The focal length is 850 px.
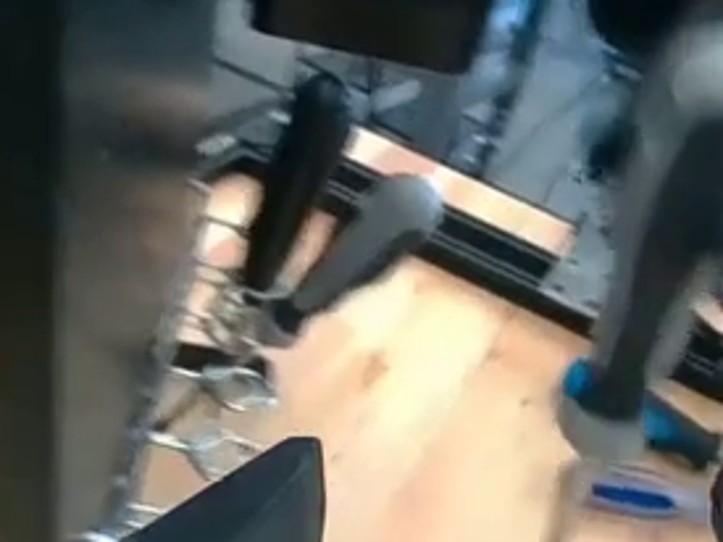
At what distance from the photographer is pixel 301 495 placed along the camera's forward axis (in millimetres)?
93

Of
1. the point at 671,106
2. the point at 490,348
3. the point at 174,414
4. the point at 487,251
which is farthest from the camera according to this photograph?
the point at 487,251

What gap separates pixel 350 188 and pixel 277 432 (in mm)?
310

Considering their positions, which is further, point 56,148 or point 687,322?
point 687,322

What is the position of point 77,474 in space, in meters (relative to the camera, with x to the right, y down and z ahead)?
(-0.068, 0.050, 0.210)

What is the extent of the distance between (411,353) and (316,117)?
0.269 m

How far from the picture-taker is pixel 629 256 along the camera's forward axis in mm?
174

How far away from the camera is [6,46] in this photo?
0.450 feet

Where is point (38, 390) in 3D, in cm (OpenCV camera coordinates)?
(-6.5, 2.4, 17.7)

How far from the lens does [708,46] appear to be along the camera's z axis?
0.175m

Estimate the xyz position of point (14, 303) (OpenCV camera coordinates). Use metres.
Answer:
(-0.064, 0.006, 0.164)

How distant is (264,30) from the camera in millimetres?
357

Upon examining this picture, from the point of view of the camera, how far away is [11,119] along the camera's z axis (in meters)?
0.144

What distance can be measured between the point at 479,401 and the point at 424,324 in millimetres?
84

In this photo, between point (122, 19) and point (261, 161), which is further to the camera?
point (261, 161)

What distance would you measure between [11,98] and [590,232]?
68.9 centimetres

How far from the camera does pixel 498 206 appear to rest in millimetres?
820

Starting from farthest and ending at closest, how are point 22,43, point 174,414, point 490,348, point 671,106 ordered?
point 490,348 > point 174,414 > point 671,106 > point 22,43

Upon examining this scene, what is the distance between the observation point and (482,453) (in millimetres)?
529

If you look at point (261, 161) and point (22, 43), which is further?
point (261, 161)

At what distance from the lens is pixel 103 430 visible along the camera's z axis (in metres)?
0.239

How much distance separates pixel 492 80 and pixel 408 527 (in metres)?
2.231

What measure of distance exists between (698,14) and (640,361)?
8.5 cm
